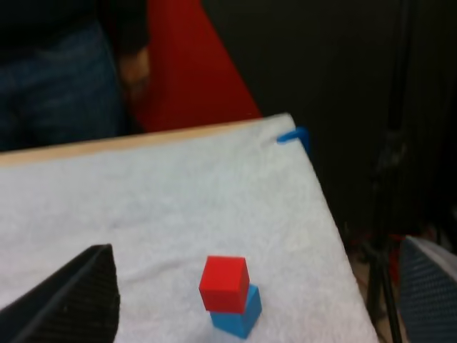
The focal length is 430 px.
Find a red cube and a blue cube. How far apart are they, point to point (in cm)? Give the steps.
Red cube: at (224, 284), depth ≈ 41.6 cm
Blue cube: at (237, 324), depth ≈ 44.1 cm
Difference across the image ≈ 4.8 cm
Depth difference = 44.1 - 41.6 = 2.5 cm
Distance = √(difference across the image² + depth difference²) = √(4.8² + 2.5²) = 5.4 cm
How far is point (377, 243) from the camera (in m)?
1.008
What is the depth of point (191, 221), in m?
0.596
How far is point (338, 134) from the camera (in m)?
1.141
